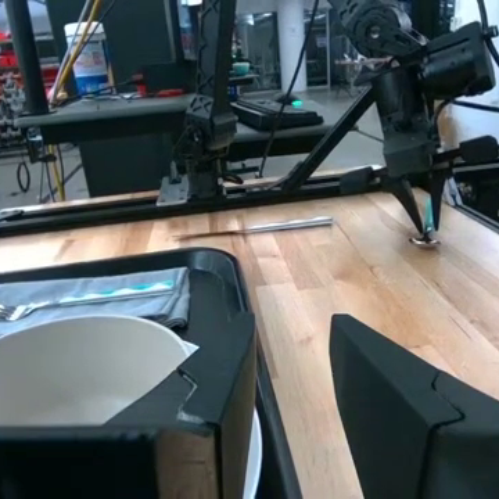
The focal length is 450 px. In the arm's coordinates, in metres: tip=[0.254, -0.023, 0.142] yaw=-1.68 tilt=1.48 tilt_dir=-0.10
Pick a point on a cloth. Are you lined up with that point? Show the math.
Cloth: pixel (147, 293)
Going straight down, the gripper lands: below the picture
Offset right in the picture ~ -0.140 m
Offset up in the picture ~ 0.328 m
Picture right, in the arm's axes = (cos(yaw), sin(yaw)) = (cos(-1.68), sin(-1.68)) = (-0.109, -0.994)
Picture up, in the arm's axes = (-sin(yaw), cos(yaw)) = (0.994, -0.109)
Move = offset right * picture right + offset up * picture up = -0.140 * (-0.109, -0.994) + 0.328 * (0.994, -0.109) = (0.341, 0.103) m
New position = tip + move = (0.254, -0.023) + (0.341, 0.103) = (0.595, 0.080) m
Distance to move = sqrt(0.341**2 + 0.103**2) = 0.356 m
Lined up (within 0.02 m)? 0.356 >= 0.02, so no
